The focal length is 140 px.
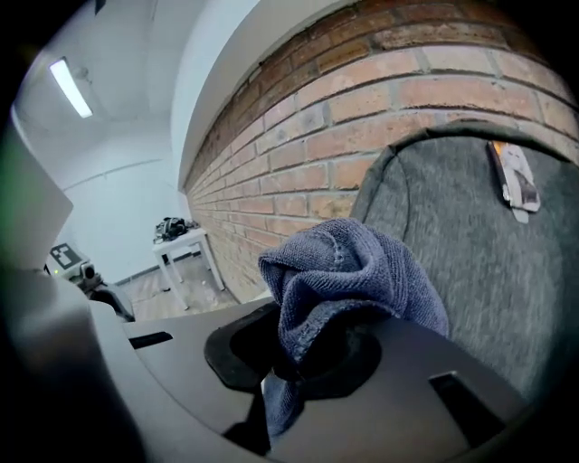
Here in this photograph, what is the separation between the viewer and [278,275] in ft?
0.293

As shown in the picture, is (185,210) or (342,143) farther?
(185,210)

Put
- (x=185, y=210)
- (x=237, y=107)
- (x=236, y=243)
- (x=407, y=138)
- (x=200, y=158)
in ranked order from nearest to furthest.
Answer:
(x=407, y=138) → (x=237, y=107) → (x=236, y=243) → (x=200, y=158) → (x=185, y=210)

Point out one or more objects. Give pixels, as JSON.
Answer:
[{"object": "cloth", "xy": [354, 272]}, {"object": "backpack", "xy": [479, 279]}]

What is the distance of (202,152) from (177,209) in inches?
90.55

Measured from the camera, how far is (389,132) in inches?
6.04

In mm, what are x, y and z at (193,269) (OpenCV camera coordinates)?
(-1833, 713, 2076)

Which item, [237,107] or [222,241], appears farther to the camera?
[222,241]

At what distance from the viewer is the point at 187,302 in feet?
4.407

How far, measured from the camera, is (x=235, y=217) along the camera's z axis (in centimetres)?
61.3

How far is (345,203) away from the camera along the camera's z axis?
0.240 meters

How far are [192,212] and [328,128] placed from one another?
257.3cm

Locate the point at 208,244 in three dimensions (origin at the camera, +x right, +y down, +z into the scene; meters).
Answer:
(-0.977, 0.163, 1.387)

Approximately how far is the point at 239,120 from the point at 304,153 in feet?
1.105

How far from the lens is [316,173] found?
0.863 feet

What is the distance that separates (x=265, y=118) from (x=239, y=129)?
16.4 cm

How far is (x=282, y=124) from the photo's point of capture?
27.8cm

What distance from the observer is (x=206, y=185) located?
878 mm
